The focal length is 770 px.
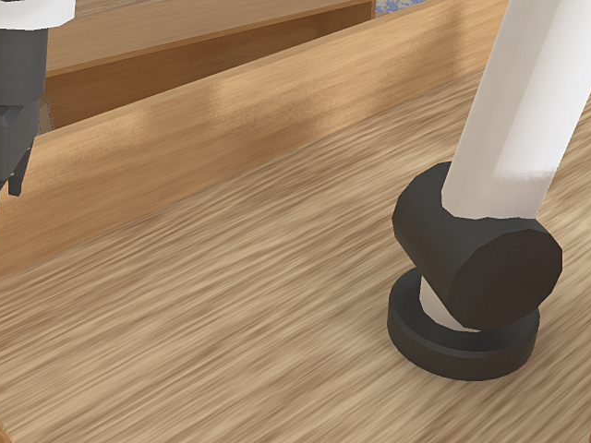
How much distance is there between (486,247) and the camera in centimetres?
58.6

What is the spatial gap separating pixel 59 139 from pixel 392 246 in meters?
0.361

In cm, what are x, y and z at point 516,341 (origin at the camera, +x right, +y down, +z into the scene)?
(18.7, 10.2, 65.3)

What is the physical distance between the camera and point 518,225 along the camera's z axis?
1.941 ft

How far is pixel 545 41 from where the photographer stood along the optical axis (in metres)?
0.531

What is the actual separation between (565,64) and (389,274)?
0.311 m

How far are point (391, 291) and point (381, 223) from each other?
0.158 metres

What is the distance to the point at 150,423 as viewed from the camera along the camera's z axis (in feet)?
2.057

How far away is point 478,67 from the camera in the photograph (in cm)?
119.9

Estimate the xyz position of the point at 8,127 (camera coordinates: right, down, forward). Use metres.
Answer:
(-0.165, -0.054, 0.437)

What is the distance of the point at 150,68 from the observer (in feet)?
4.308

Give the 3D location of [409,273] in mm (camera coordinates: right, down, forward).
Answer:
(108, 49, 729)

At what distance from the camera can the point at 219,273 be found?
787 millimetres

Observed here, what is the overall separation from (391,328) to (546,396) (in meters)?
0.142

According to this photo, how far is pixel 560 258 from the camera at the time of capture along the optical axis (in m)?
0.618

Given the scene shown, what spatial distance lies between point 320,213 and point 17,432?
15.89 inches

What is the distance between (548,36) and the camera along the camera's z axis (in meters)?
0.530
